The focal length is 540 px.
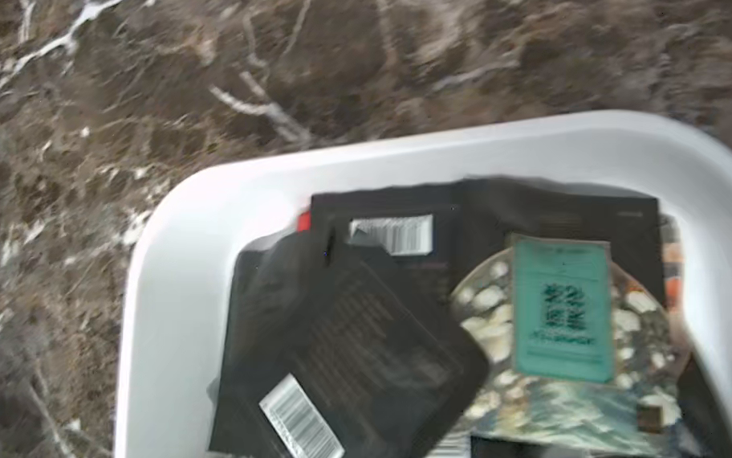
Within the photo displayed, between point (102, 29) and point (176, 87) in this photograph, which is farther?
point (102, 29)

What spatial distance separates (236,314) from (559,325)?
15.4cm

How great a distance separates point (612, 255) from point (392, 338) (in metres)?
0.090

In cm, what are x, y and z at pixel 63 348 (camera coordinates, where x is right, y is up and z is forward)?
(-18.9, -6.8, 34.1)

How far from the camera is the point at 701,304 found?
0.212m

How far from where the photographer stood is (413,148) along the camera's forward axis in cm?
20.0

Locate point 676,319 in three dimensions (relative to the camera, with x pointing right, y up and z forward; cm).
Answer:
(11.7, -3.1, 21.2)

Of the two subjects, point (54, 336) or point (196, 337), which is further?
point (54, 336)

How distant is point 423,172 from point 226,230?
106 mm

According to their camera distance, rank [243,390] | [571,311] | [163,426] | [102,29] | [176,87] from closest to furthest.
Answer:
[571,311] < [243,390] < [163,426] < [176,87] < [102,29]

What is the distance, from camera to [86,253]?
34.3cm

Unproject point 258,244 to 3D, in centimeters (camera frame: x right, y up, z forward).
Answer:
(-5.6, -0.7, 28.0)

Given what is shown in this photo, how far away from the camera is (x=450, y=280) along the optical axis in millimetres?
212

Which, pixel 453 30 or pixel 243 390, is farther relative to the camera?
pixel 453 30

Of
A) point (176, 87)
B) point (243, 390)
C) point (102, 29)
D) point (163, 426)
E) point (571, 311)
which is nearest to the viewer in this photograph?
point (571, 311)

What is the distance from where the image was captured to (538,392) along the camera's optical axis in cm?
19.6

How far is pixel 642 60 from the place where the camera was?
233 mm

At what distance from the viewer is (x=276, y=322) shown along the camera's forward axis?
230 millimetres

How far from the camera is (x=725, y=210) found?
0.177m

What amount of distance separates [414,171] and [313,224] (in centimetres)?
5.2

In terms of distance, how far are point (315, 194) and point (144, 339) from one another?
0.096 meters

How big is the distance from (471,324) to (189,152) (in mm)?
200

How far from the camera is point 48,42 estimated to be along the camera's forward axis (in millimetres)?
382
